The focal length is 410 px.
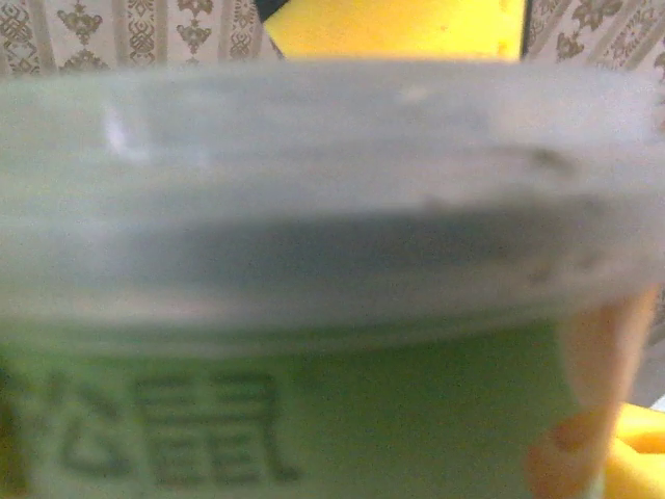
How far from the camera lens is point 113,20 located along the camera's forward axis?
0.522 m

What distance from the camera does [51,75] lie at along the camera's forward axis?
537 mm

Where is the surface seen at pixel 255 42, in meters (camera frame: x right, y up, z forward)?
(-0.126, 0.324, 0.631)

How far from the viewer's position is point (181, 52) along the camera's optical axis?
1.942 ft

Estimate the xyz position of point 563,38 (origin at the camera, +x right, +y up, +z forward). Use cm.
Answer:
(34.8, 32.0, 61.1)

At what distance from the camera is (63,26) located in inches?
19.87

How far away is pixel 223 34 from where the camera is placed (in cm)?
60.0

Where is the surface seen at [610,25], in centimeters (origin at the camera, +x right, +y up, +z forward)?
(38.2, 31.0, 55.7)

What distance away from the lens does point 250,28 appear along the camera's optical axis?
0.611m

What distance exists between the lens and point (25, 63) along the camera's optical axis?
1.691 feet

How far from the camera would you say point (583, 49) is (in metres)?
0.590

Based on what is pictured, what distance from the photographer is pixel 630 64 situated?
1.789ft
